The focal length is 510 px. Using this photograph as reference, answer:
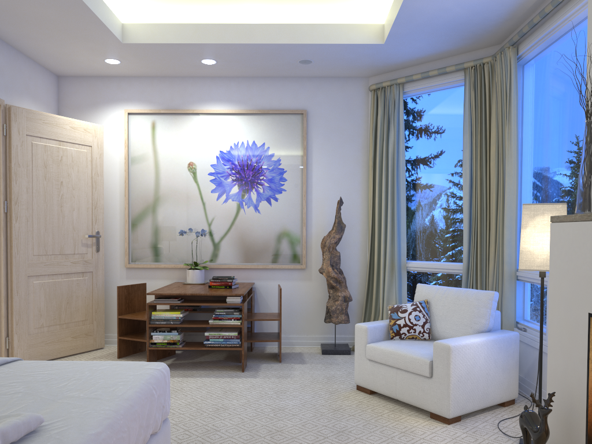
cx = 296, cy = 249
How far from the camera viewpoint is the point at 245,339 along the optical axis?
3982 millimetres

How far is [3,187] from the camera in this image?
387cm

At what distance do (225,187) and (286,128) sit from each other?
782mm

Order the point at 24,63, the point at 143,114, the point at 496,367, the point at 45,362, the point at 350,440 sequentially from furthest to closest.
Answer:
the point at 143,114
the point at 24,63
the point at 496,367
the point at 350,440
the point at 45,362

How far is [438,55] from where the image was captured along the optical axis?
4.12 metres

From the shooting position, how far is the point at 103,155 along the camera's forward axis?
15.6 ft

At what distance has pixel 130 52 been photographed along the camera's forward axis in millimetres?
4095

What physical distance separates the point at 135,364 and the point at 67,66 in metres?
3.38

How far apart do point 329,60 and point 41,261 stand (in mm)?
2869

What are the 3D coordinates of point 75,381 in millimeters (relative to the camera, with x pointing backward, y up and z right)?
(-1854, -477, -799)

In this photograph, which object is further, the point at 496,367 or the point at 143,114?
the point at 143,114

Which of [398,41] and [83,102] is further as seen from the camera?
[83,102]

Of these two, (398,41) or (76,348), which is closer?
(398,41)

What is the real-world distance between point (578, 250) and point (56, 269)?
12.6ft

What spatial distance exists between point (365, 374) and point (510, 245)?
136 centimetres

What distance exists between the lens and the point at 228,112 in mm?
4708

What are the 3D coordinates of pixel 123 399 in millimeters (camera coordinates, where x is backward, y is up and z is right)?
(-1693, -495, -571)

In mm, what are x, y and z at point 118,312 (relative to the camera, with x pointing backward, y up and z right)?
(-4281, -527, -1486)

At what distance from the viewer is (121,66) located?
444cm

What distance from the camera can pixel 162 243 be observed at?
15.7 ft

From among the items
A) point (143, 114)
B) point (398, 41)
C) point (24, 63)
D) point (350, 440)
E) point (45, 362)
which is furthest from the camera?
point (143, 114)

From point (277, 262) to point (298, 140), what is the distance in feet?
3.74

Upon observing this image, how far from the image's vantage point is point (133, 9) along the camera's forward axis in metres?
3.93
